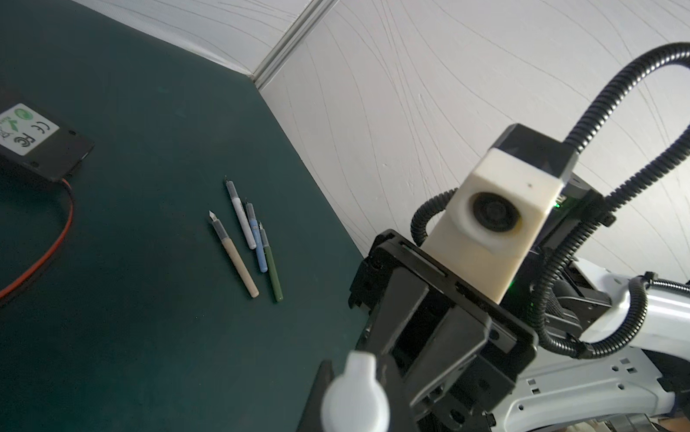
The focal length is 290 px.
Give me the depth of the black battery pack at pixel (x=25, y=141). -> Roughly 9.9 in
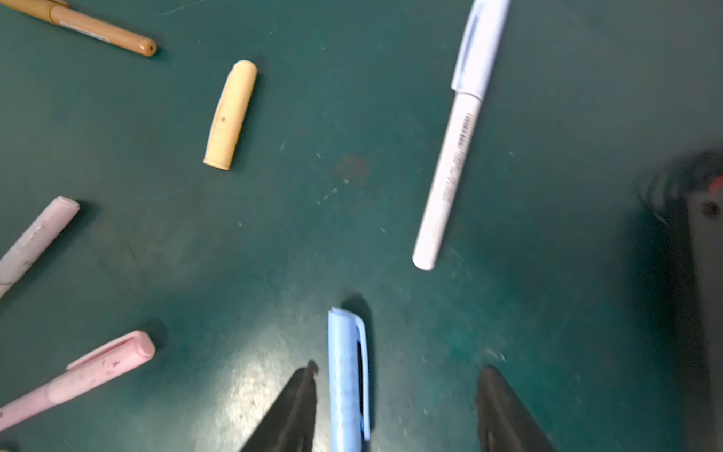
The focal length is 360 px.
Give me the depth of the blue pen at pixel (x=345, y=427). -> Roughly 6.7 in
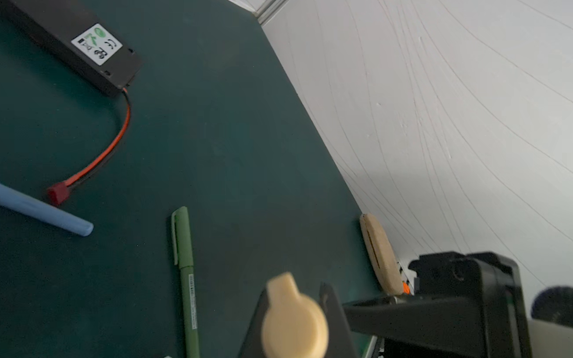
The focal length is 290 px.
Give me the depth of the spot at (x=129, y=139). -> Roughly 12.3 in
